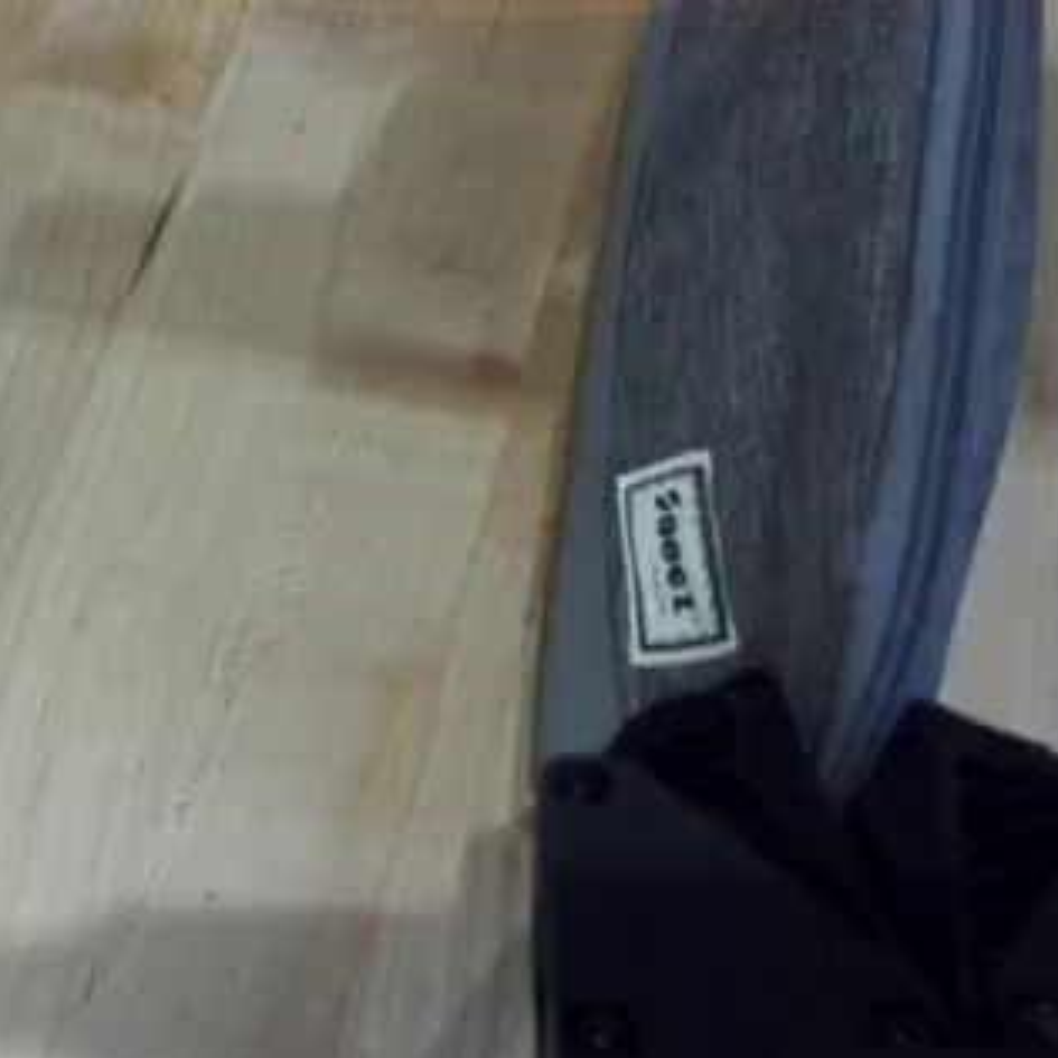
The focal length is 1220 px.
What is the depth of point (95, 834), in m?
0.24
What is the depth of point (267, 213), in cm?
28.8
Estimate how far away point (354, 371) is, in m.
0.28
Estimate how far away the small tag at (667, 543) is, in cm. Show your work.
Real span ≈ 3.6 cm
Edge pixels: (656, 463), (685, 663)
Apparent span = sqrt((685 - 656)^2 + (663 - 463)^2) = 202 px
Distance from the camera = focal length * real span / apparent span = 1220 * 3.6 / 202 = 21.7 cm
